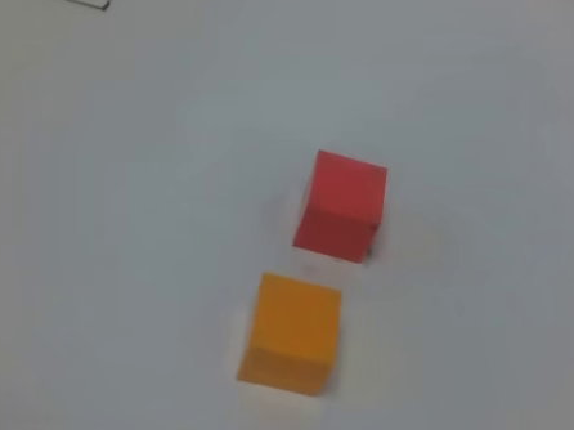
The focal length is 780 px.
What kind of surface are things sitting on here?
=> A plain, pale grey surface
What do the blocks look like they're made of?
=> They look like smooth plastic or painted wood, though the blur makes it hard to be certain.
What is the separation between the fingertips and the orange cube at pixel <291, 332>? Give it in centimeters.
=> 23.7 centimetres
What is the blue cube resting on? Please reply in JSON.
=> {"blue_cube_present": false, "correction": "There is no blue cube; the two cubes are red and orange, and they rest on a pale grey surface."}
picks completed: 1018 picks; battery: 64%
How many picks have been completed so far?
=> So far, 1018 picks have been completed.
